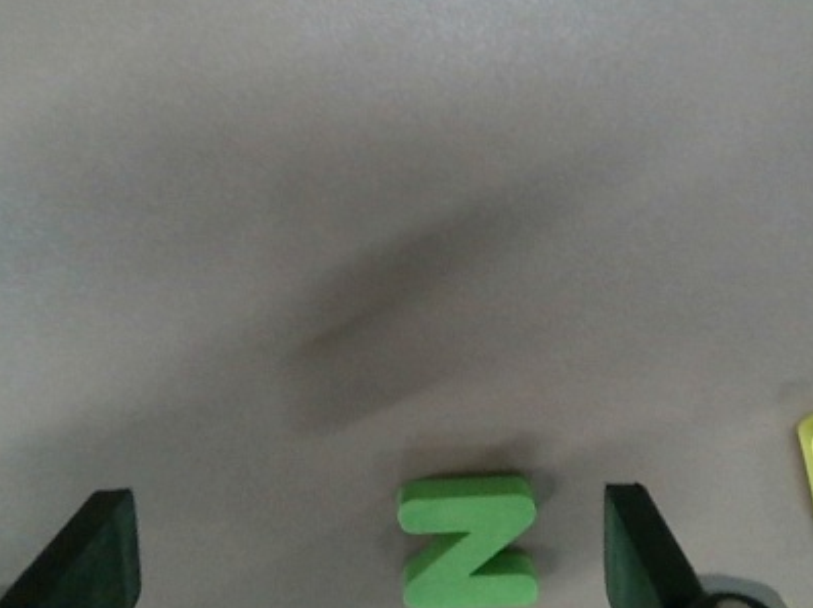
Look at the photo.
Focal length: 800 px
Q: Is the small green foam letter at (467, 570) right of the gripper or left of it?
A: Right, no doubt.
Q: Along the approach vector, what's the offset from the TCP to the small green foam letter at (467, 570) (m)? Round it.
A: 0.02 m in the pointing direction.
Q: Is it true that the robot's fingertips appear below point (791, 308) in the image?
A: Yes.
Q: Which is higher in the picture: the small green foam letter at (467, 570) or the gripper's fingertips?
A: In the picture, the gripper's fingertips appear higher than the small green foam letter at (467, 570).
